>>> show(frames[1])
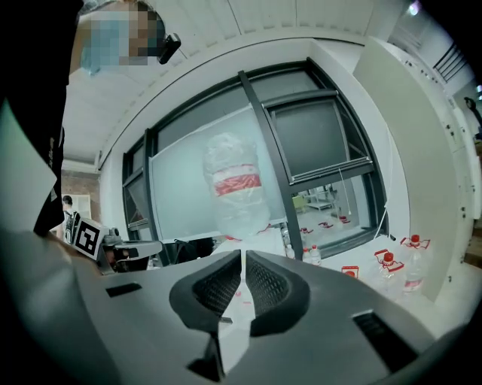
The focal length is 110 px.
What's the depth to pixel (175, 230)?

1279 mm

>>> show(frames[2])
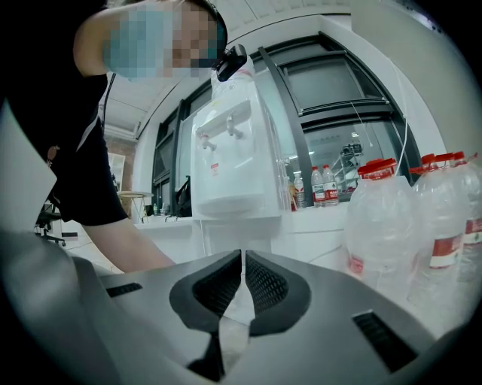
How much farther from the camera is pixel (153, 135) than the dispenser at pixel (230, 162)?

1551 mm

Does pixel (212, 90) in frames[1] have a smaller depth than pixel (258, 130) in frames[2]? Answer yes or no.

no

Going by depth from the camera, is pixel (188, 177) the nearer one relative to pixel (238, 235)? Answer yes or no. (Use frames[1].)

no

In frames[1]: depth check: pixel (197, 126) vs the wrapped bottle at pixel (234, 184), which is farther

pixel (197, 126)

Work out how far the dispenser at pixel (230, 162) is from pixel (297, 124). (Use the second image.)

786 mm

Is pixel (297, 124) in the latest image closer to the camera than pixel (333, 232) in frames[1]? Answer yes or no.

yes

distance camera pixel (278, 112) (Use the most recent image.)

915 mm

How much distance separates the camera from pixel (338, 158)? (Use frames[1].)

895 mm

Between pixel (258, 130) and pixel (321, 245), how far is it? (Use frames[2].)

529 mm

